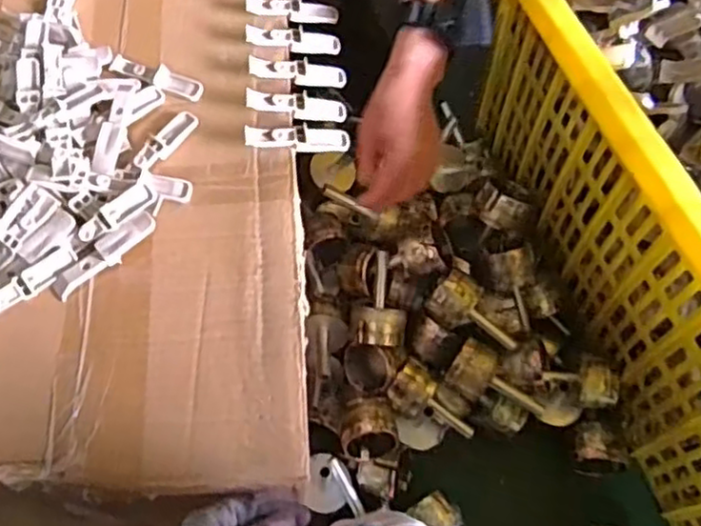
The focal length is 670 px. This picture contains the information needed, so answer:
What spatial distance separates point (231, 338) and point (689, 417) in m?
0.46

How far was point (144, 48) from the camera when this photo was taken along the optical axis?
27.70 inches

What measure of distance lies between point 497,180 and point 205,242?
444 mm

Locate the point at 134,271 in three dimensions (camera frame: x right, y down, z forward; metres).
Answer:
(-0.194, 0.007, 0.584)

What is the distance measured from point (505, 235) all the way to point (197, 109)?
1.359 ft

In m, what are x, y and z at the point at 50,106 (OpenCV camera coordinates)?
(-0.294, -0.153, 0.618)

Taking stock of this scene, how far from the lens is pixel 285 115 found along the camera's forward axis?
0.66 m

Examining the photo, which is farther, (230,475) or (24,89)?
(24,89)

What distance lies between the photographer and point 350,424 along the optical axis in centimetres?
78.7

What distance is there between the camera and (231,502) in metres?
0.53

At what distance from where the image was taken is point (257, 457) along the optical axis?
512 millimetres

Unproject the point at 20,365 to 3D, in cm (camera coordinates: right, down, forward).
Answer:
(-27.3, 8.5, 53.6)

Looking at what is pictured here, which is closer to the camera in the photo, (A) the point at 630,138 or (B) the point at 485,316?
(A) the point at 630,138

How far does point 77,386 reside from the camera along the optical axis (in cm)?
53.1

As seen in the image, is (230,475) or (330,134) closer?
(230,475)

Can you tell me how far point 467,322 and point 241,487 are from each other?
39.1cm

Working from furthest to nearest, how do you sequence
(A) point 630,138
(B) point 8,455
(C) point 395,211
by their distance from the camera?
(C) point 395,211 > (A) point 630,138 > (B) point 8,455

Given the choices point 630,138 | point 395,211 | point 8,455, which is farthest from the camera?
point 395,211

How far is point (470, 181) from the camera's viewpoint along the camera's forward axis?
94.4 centimetres

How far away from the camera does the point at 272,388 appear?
540 mm

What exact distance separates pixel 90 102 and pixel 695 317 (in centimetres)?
59.5

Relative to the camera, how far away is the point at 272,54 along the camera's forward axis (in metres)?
0.69

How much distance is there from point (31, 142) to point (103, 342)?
0.21 meters
